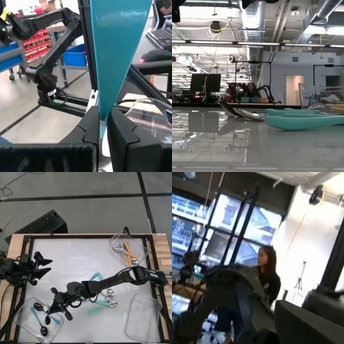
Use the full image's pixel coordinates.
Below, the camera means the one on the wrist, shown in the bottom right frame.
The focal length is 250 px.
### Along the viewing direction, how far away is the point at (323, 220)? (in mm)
~4700 mm

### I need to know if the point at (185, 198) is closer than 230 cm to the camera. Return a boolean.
false

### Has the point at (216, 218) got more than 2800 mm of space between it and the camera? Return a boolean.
true

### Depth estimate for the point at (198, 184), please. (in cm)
~452.1 cm

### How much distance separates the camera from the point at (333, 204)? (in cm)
~472.8 cm

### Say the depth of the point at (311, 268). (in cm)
~459.7 cm

